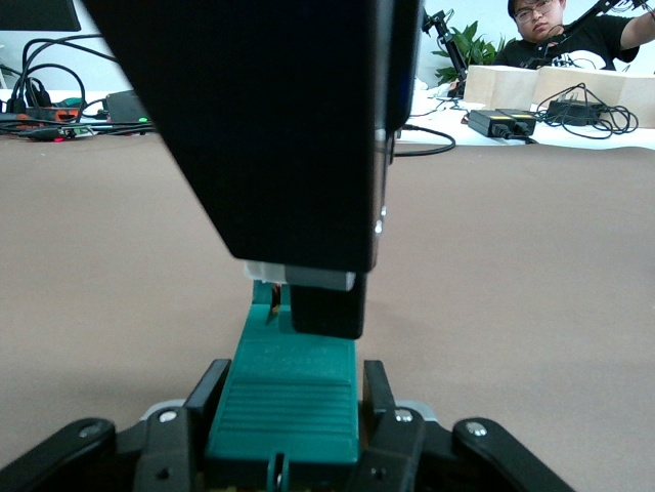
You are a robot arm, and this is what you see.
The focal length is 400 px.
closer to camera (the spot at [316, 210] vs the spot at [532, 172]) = spot at [316, 210]
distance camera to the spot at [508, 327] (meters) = 0.205
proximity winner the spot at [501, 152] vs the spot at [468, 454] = spot at [468, 454]
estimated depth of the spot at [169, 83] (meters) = 0.067
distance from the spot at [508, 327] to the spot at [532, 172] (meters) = 0.315
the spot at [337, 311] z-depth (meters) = 0.130
